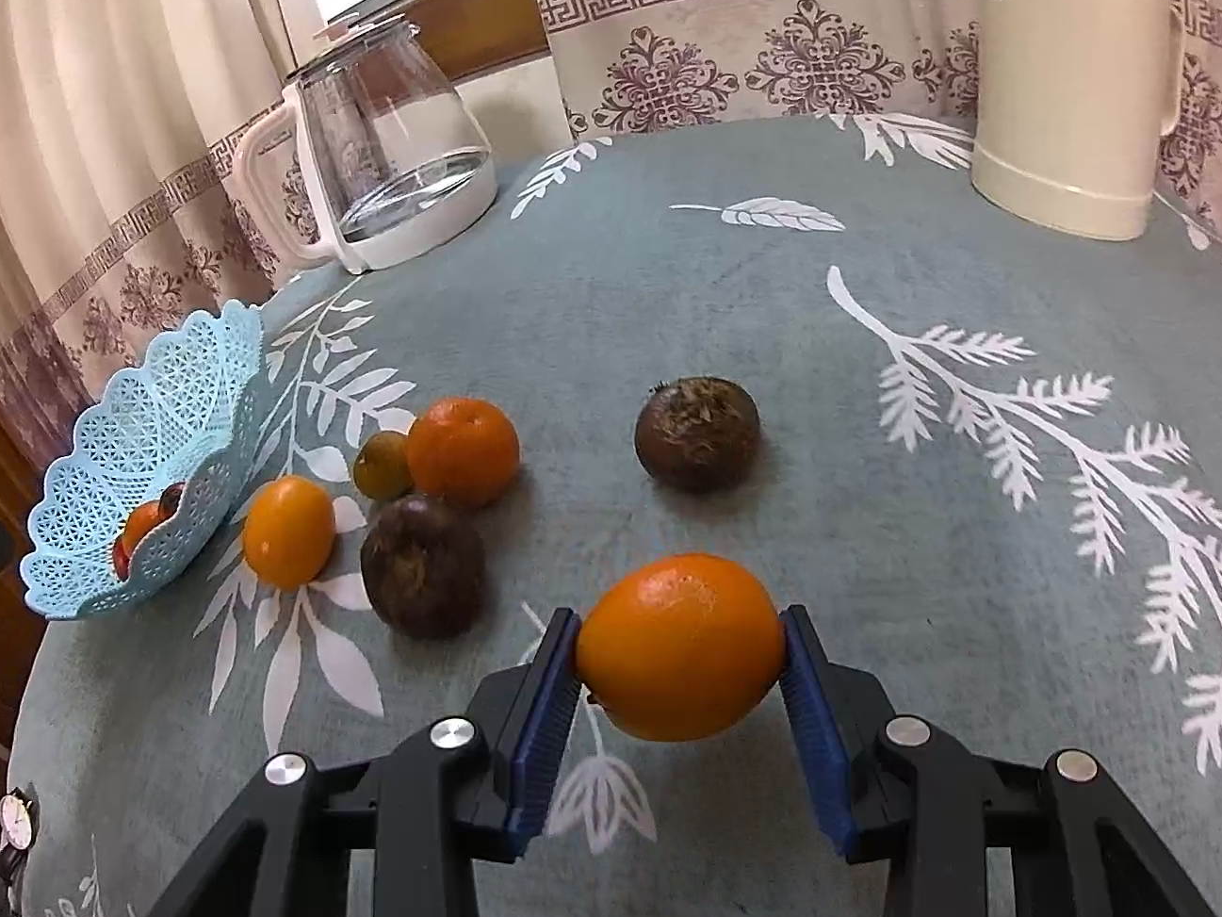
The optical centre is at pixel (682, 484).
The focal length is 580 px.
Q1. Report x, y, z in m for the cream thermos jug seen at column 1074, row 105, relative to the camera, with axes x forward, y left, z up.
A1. (0.209, -0.211, 0.198)

